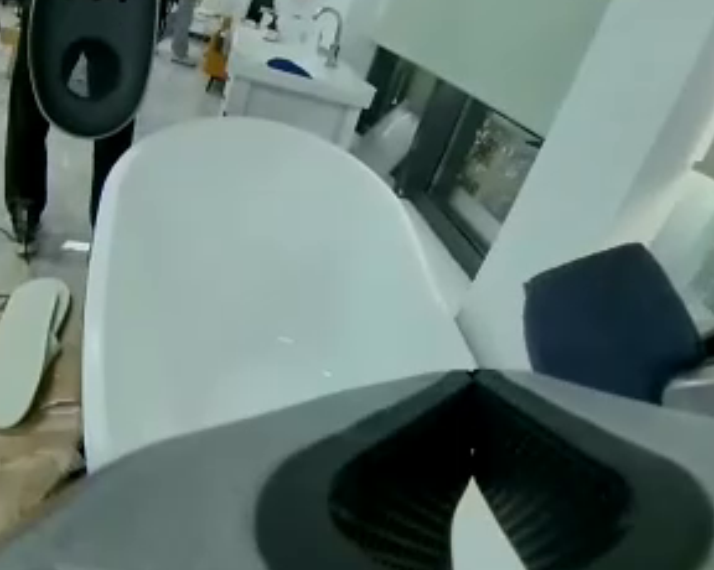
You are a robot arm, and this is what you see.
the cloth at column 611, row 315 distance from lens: 13 centimetres
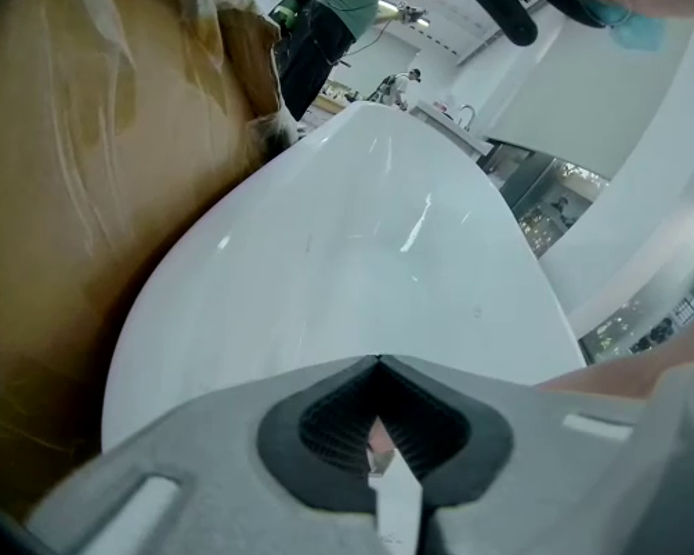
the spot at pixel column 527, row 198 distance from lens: 96 centimetres
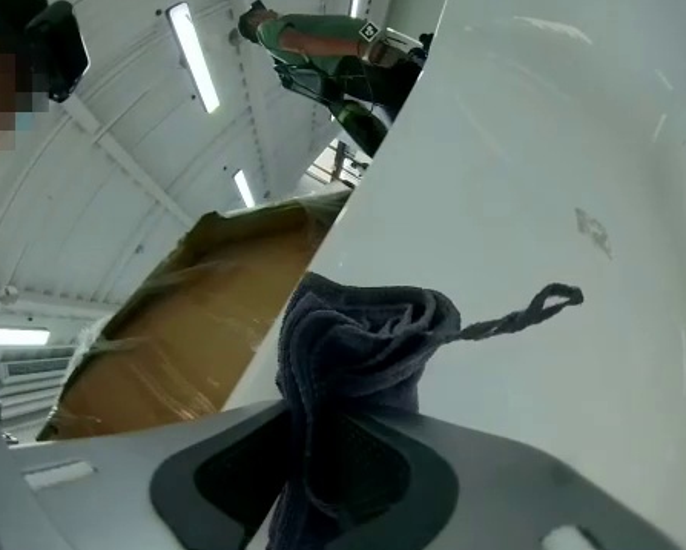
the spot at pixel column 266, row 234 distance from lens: 22 centimetres
